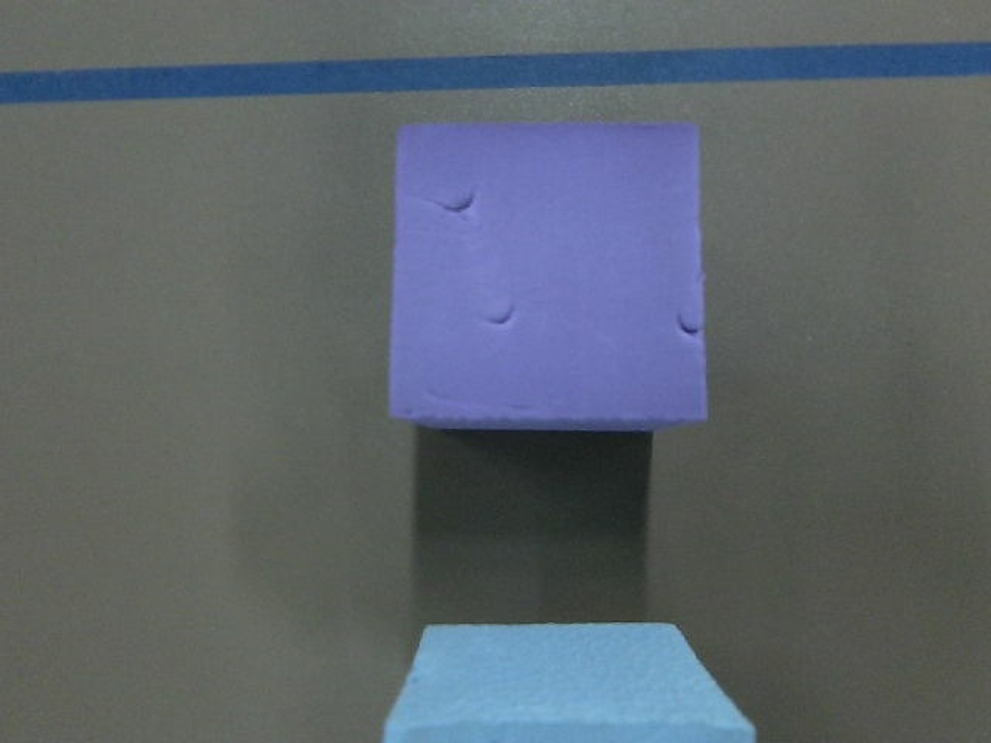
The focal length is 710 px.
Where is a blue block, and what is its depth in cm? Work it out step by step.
Location: (567, 689)
Edges: (406, 682), (716, 682)
Apparent span = 716 - 406 = 310 px
True span ~ 5.6 cm
Depth = focal length * true span / apparent span = 710 * 5.6 / 310 = 12.8 cm
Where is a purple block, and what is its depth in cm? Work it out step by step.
Location: (550, 271)
Edges: (394, 277), (703, 277)
Apparent span = 703 - 394 = 309 px
True span ~ 6.1 cm
Depth = focal length * true span / apparent span = 710 * 6.1 / 309 = 14.0 cm
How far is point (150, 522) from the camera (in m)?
0.200
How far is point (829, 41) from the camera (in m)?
0.207
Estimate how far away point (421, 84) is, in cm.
21.1
